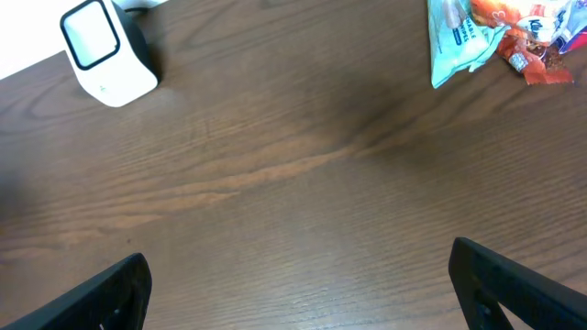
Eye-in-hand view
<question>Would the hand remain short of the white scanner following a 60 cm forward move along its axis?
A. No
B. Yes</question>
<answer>A</answer>
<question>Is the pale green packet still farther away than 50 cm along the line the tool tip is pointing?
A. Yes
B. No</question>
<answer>B</answer>
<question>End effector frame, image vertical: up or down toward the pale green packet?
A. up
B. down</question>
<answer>A</answer>
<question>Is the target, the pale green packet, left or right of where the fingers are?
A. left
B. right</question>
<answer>B</answer>
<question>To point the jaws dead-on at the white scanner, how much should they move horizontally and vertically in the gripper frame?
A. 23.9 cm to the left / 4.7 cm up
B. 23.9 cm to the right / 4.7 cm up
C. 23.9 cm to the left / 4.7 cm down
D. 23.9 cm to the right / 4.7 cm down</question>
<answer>A</answer>
